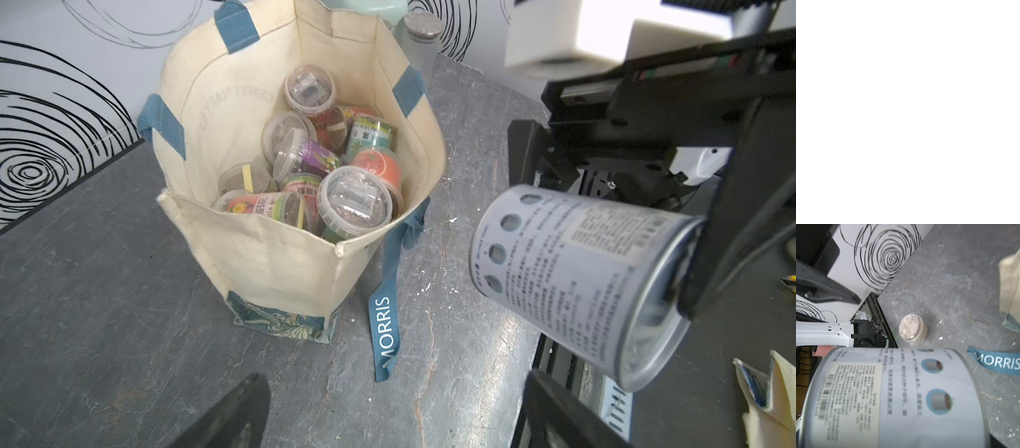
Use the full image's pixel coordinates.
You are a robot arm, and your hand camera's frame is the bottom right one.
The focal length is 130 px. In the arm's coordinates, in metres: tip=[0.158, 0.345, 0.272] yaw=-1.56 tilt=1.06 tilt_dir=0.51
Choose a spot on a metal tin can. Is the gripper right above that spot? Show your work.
Metal tin can: pixel (890, 398)
Spot straight below the gripper: (891, 406)
Error right in the image ≈ 0.027 m
Error up in the image ≈ 0.007 m
Image right, in the arm's axes = (cos(yaw), sin(yaw)) = (cos(-1.56), sin(-1.56)) = (0.011, -1.000)
Image up, in the arm's axes = (-sin(yaw), cos(yaw)) = (1.000, 0.011)
Move = error right · image right + error up · image up = 0.027 · (0.011, -1.000) + 0.007 · (1.000, 0.011) = (0.007, -0.027) m
New position = tip + move = (0.158, 0.345) + (0.007, -0.027) = (0.165, 0.318) m
Length of the move = √(0.007² + (-0.027)²) = 0.028 m
Lined up (within 0.02 m)? 0.028 ≥ 0.02, so no
